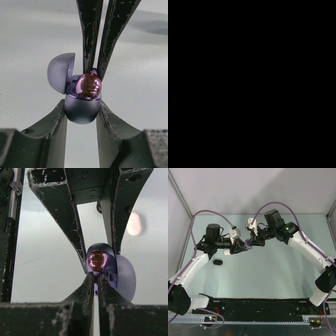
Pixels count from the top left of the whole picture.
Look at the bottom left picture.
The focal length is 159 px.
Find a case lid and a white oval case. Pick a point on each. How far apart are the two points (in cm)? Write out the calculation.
Case lid: pixel (126, 275), depth ≈ 14.7 cm
White oval case: pixel (134, 224), depth ≈ 42.0 cm
Difference in the image plane ≈ 12.6 cm
Depth difference = 42.0 - 14.7 = 27.3 cm
Straight-line distance = √(difference in the image plane² + depth difference²) = √(12.6² + 27.3²) = 30.1 cm
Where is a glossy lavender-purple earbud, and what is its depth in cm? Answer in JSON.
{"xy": [97, 261], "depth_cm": 13.9}
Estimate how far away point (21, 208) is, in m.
0.45
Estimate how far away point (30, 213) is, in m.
0.45
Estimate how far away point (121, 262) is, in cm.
14.8
